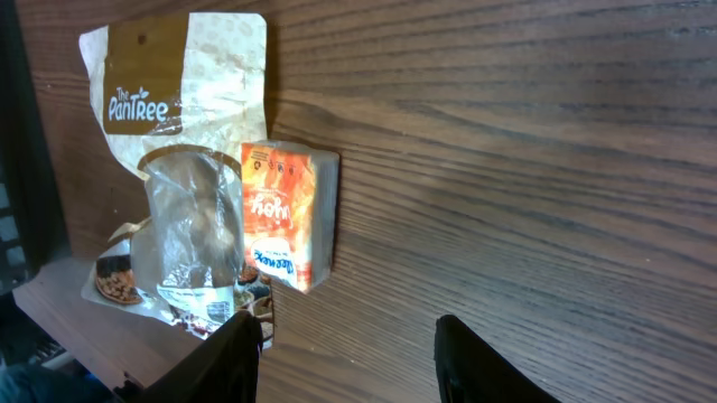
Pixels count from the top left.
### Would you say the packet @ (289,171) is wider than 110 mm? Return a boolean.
false

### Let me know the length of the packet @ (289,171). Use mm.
approx. 74 mm

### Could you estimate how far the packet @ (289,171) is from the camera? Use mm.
approx. 180 mm

